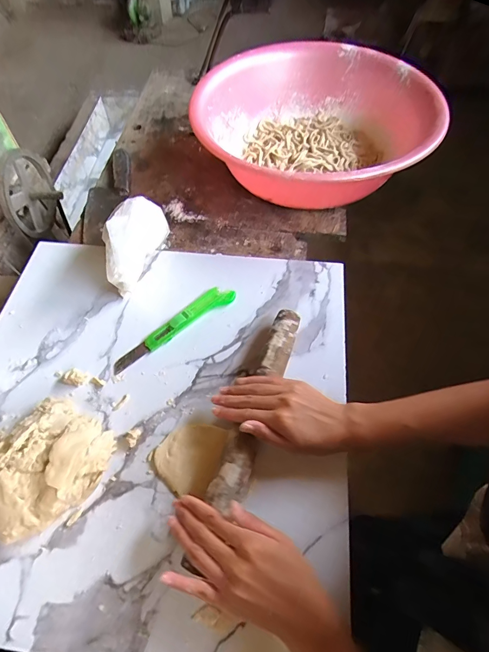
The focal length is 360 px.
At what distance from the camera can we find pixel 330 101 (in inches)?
29.17

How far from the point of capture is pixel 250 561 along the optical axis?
310 mm

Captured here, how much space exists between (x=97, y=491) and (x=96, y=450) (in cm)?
6.2

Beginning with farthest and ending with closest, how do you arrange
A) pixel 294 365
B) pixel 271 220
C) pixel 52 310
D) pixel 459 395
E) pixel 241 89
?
pixel 241 89 > pixel 271 220 > pixel 52 310 > pixel 294 365 > pixel 459 395

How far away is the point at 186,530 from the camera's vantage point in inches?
13.45

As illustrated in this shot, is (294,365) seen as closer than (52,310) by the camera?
Yes

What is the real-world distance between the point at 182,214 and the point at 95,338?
27.2 cm

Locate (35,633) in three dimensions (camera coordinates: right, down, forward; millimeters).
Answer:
(-197, 292, 342)

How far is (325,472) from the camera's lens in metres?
0.403

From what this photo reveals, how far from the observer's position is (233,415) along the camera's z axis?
399 mm

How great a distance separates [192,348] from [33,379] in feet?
0.692

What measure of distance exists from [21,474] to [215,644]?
0.246m

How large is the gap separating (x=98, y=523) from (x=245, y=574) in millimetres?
178

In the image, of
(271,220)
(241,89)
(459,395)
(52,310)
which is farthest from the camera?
(241,89)

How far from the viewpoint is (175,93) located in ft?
2.748

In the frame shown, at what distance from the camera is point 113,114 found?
212.1 cm

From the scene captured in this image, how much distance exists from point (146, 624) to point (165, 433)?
0.179m

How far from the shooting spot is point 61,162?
1.824 metres

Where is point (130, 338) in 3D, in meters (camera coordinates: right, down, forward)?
(-0.158, 0.017, 0.502)

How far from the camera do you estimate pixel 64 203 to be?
5.943 ft

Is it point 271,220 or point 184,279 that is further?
point 271,220

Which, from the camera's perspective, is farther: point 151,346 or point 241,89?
point 241,89

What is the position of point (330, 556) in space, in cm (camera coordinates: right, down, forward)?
(8.7, 23.1, 36.2)
